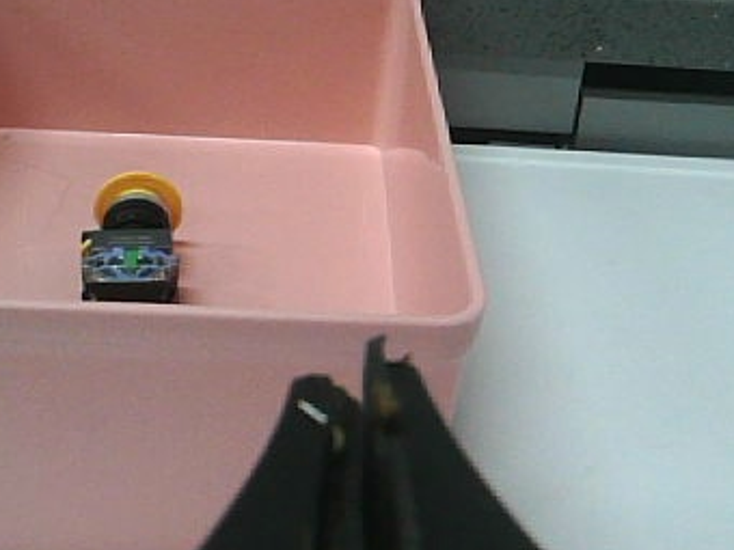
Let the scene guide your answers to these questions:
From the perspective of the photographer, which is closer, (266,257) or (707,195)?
(266,257)

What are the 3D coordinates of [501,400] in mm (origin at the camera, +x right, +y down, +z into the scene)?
(51, 47, 415)

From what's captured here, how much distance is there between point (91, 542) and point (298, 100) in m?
0.302

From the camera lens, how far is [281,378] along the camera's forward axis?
288 mm

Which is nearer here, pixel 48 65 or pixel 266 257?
pixel 266 257

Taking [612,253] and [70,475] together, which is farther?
[612,253]

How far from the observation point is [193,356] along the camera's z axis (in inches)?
11.15

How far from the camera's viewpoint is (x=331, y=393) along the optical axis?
115mm

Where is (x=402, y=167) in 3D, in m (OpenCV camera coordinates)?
(0.016, -0.048, 0.474)

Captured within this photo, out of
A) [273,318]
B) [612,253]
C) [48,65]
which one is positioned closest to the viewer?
[273,318]

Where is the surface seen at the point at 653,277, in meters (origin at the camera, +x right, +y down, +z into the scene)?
(0.131, 0.000, 0.496)

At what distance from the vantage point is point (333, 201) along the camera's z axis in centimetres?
53.3

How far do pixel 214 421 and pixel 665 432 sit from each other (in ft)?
0.615

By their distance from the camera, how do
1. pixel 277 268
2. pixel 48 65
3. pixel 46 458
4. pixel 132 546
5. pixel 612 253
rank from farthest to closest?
pixel 48 65 → pixel 612 253 → pixel 277 268 → pixel 132 546 → pixel 46 458

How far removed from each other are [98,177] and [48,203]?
0.107 feet

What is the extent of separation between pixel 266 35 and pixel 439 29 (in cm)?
9.5

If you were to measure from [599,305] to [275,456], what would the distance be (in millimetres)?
395

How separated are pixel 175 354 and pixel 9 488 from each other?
0.234 feet

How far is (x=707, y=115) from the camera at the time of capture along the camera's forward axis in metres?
0.598

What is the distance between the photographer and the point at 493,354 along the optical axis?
438 millimetres

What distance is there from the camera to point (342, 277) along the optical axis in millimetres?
476

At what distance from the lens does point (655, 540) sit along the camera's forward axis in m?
0.361

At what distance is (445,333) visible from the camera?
28.0cm
